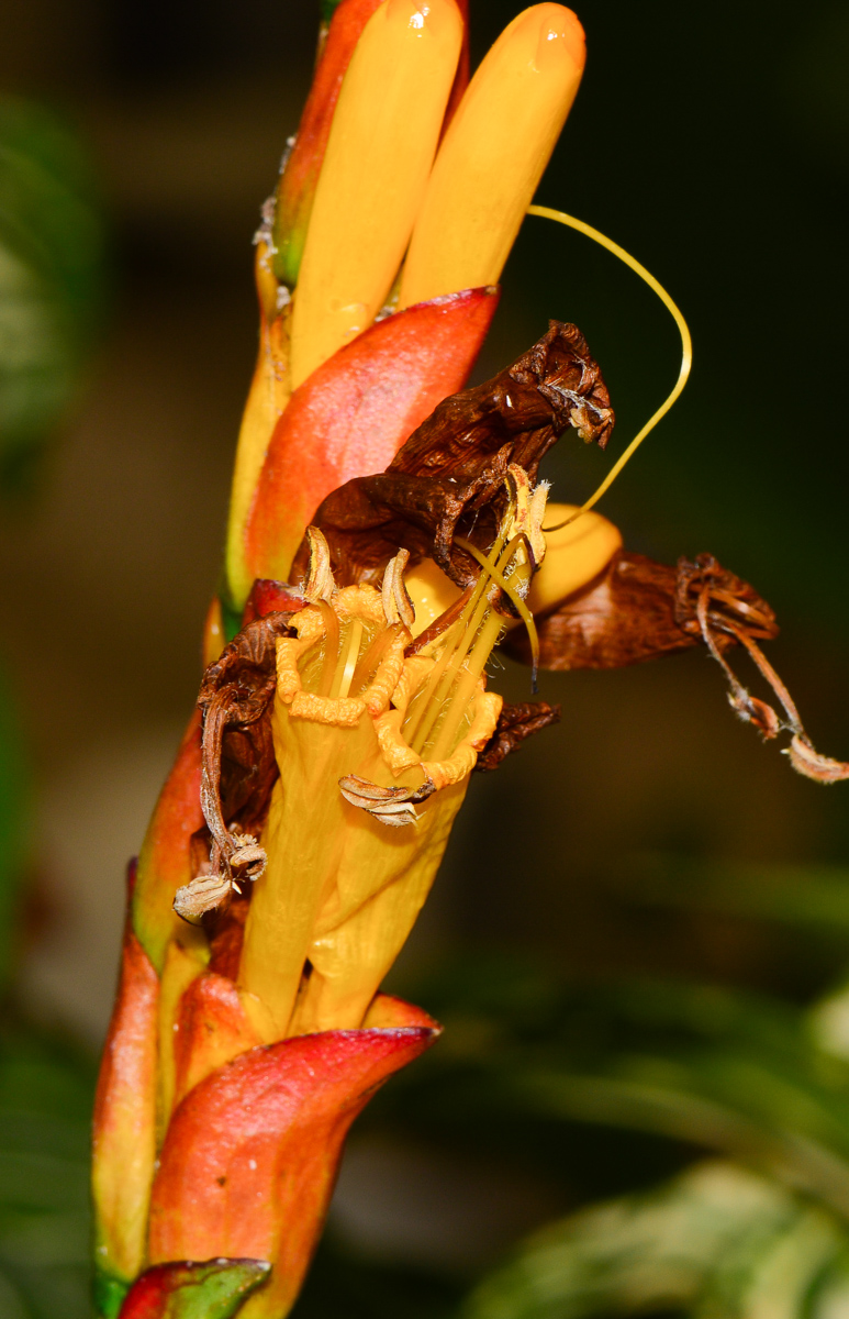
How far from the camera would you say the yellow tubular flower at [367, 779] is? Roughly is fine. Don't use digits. one hundred thirty-five millimetres
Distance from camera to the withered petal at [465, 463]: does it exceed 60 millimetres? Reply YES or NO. YES
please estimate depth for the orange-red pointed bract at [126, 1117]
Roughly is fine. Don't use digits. one hundred forty-three millimetres
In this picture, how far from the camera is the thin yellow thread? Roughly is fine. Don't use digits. one hundred thirty-seven millimetres
